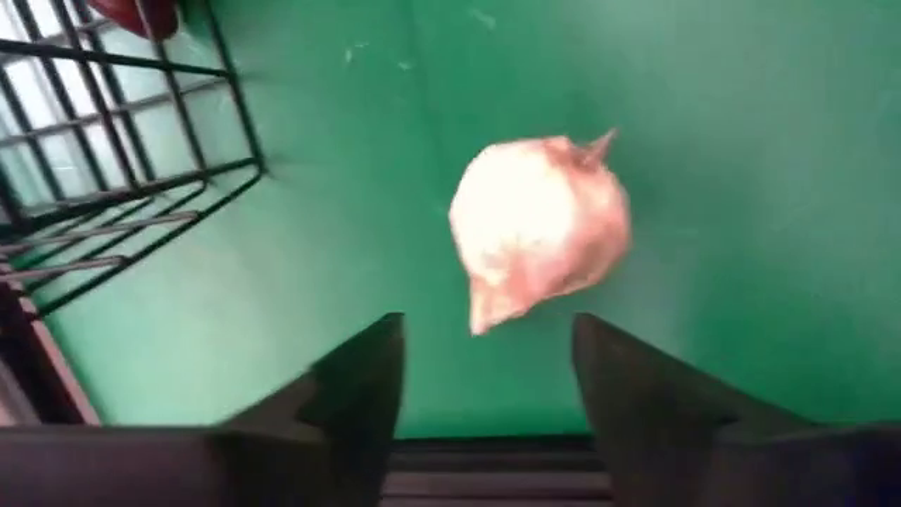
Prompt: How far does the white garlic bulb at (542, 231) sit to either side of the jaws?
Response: Maybe 1.0 centimetres to the right.

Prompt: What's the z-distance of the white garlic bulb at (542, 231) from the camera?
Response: I'd say 10.2 centimetres.

